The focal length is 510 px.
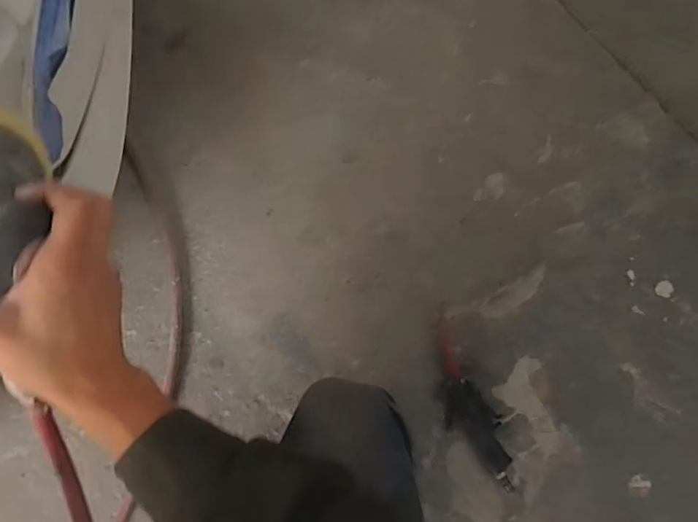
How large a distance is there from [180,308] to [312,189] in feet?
0.862

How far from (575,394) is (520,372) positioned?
10.9 centimetres

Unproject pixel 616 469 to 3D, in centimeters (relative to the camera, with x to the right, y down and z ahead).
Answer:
(40.6, 31.6, 77.2)

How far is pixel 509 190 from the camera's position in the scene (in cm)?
80.2

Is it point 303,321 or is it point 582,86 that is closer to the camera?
point 303,321

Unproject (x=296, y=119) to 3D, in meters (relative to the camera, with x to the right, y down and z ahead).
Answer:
(-0.082, -0.223, 0.802)

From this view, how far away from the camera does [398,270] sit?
2.484 feet

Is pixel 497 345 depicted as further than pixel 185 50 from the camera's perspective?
No

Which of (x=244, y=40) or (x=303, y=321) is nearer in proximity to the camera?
(x=303, y=321)

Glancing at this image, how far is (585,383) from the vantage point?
768 mm

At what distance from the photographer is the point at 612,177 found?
81.0 cm

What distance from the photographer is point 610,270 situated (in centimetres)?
77.5

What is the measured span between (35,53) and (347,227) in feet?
1.587

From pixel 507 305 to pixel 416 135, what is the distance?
0.968ft

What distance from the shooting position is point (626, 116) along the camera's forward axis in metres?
0.815

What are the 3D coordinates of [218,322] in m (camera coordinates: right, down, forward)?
(-0.189, 0.089, 0.737)

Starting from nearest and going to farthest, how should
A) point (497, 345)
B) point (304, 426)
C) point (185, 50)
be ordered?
point (304, 426) < point (497, 345) < point (185, 50)

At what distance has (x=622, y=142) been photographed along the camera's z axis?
0.814 m

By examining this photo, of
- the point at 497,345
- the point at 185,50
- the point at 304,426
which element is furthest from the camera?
the point at 185,50

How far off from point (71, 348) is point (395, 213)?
544 millimetres

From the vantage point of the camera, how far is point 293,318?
74.7 cm

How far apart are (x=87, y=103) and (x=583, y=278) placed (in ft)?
2.260

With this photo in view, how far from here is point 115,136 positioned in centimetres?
56.2
